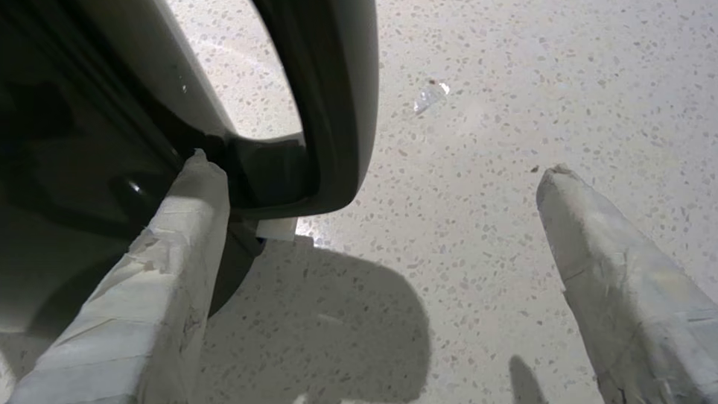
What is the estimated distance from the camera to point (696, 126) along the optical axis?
26.2cm

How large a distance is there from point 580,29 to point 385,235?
6.77 inches

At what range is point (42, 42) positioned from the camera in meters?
0.079

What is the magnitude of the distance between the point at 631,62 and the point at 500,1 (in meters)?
0.083

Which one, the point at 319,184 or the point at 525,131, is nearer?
the point at 319,184

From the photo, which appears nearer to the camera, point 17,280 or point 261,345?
point 17,280

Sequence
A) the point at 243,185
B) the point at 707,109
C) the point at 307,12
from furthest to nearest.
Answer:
the point at 707,109 → the point at 243,185 → the point at 307,12

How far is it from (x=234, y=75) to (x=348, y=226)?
4.47 inches

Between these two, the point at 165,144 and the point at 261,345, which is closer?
the point at 165,144

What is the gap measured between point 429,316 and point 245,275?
91mm

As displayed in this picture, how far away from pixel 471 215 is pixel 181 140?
0.166 meters

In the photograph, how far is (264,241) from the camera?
0.784 feet

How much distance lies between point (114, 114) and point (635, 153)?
0.253 m

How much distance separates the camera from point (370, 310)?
0.751ft

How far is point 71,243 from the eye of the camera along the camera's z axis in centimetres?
12.6

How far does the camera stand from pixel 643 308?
82 mm

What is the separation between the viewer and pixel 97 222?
0.124 metres

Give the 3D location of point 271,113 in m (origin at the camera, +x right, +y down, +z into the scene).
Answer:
(-0.049, -0.049, 0.269)

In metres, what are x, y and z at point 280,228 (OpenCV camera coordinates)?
(-0.040, 0.013, 0.243)

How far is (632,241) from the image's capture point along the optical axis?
0.094 metres

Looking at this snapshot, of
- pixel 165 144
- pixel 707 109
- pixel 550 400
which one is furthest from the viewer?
pixel 707 109

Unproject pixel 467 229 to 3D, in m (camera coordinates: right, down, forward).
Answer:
(0.054, 0.014, 0.242)

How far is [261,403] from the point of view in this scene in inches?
8.41
